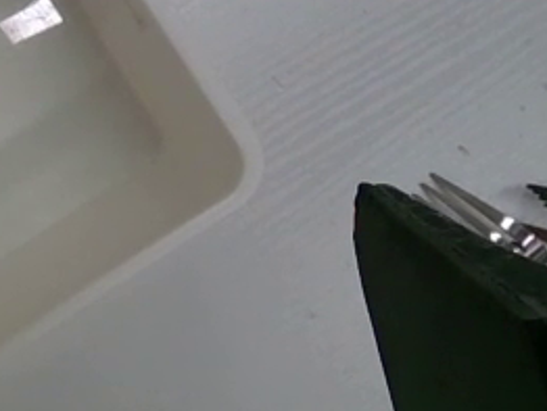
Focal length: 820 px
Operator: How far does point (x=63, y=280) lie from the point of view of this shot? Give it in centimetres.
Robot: roughly 31 cm
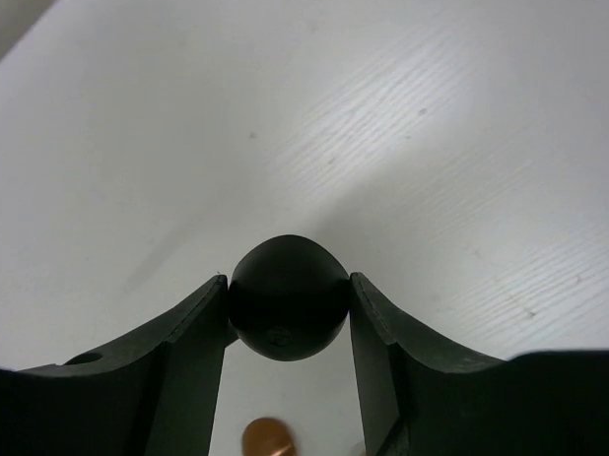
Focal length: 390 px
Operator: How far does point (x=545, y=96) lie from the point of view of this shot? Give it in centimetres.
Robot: roughly 25 cm
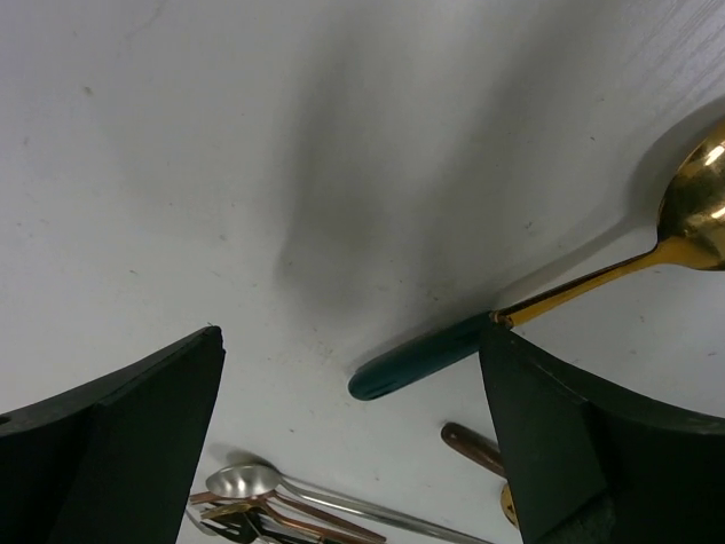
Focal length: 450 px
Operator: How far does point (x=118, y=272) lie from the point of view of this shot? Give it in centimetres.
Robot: roughly 21 cm
